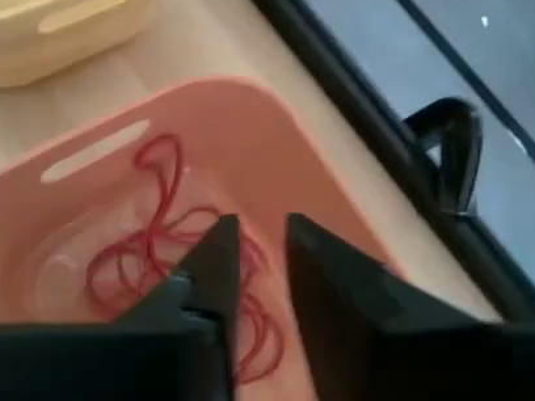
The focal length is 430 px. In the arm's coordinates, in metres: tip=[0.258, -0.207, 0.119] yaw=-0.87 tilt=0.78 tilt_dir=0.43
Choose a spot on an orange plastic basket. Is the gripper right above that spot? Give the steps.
Orange plastic basket: at (13, 243)
Spot straight below the gripper: (177, 286)
Error right in the picture ≈ -0.076 m
Error up in the picture ≈ 0.012 m
Picture right, in the arm's axes = (cos(yaw), sin(yaw)) = (cos(-0.87), sin(-0.87)) = (0.645, -0.764)
Picture up, in the arm's axes = (-sin(yaw), cos(yaw)) = (0.764, 0.645)
Move = error right * picture right + error up * picture up = -0.076 * (0.645, -0.764) + 0.012 * (0.764, 0.645) = (-0.040, 0.066) m
Target = tip + move = (0.258, -0.207) + (-0.040, 0.066) = (0.218, -0.141) m
Distance to move = sqrt((-0.040)^2 + 0.066^2) = 0.077 m
Lined up (within 0.02 m)? 0.077 >= 0.02, so no
